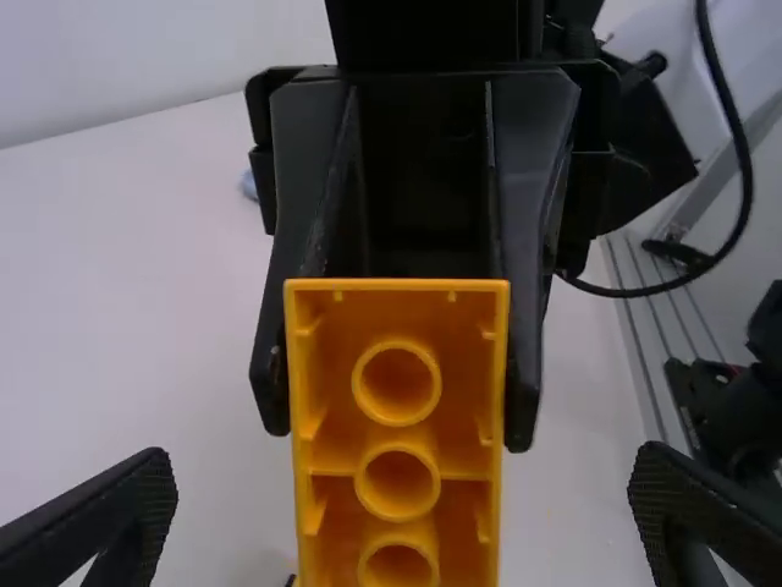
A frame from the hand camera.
how far is the yellow block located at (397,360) away from the gripper tips
(in m) Roughly is fine.
0.03 meters in a straight line.

